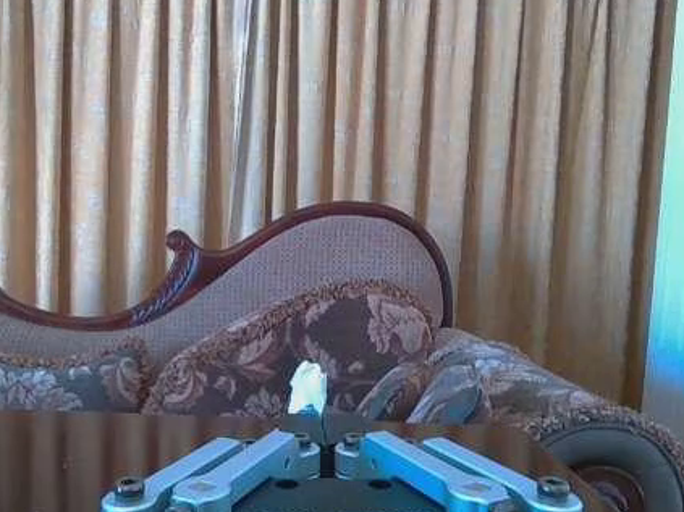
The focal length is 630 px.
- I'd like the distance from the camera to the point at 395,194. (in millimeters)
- Approximately 2479mm.
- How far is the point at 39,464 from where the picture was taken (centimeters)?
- About 50.6cm from the camera.
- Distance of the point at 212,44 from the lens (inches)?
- About 90.9in.
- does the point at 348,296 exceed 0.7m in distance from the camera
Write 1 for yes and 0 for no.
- 1
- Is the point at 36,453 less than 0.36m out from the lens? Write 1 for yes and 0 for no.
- 0
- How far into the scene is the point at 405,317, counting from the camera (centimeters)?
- 163.0cm from the camera.
